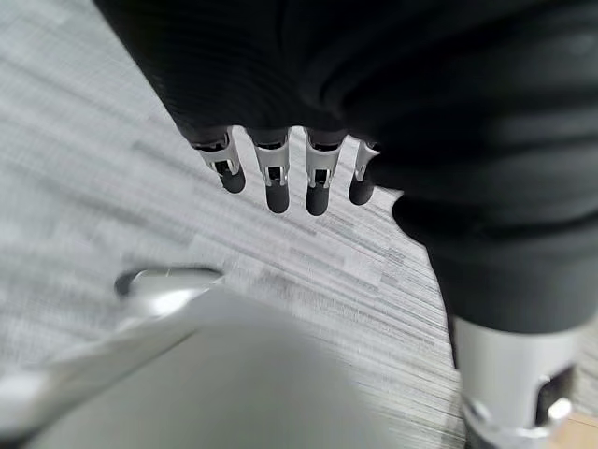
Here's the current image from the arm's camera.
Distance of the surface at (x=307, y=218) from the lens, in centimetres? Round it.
64

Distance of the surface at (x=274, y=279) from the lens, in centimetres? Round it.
60

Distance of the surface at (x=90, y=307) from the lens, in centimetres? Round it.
48

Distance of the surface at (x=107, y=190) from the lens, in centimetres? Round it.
51

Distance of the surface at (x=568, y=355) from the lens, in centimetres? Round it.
6

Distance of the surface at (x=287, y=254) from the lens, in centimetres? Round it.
62

